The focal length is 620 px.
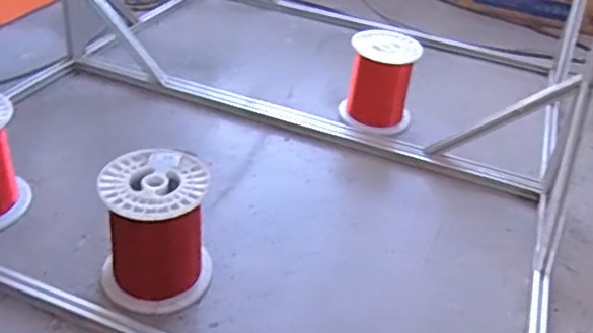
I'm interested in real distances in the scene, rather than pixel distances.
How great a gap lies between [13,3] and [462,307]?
5.537 feet

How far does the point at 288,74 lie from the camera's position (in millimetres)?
2023

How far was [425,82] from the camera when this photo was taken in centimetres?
190.3

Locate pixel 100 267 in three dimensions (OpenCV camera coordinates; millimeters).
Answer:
(-390, 201, 1258)

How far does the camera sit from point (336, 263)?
4.395ft

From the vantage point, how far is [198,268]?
3.996ft

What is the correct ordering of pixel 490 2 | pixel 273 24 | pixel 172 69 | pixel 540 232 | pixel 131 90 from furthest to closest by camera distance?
1. pixel 490 2
2. pixel 273 24
3. pixel 172 69
4. pixel 131 90
5. pixel 540 232

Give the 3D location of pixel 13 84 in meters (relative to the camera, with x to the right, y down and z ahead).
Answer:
(-0.788, -0.230, 1.738)

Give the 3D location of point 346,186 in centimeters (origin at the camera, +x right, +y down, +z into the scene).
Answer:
(12.3, 4.9, 154.9)

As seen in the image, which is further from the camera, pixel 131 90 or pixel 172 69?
pixel 172 69

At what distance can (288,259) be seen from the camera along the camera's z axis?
1325 mm

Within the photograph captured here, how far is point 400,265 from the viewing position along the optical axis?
1.353 m

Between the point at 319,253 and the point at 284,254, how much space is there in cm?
8.1

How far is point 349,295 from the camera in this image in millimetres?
1271

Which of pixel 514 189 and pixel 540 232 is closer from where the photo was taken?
pixel 540 232

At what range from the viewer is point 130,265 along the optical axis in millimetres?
1165

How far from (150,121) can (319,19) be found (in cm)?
92.5

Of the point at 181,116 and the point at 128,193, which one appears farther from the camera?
the point at 181,116

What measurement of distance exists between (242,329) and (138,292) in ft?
0.679

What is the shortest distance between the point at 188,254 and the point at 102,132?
62.7cm

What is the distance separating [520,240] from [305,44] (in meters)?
1.100

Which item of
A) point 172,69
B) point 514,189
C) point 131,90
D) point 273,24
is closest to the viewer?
point 514,189

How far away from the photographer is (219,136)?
5.427ft
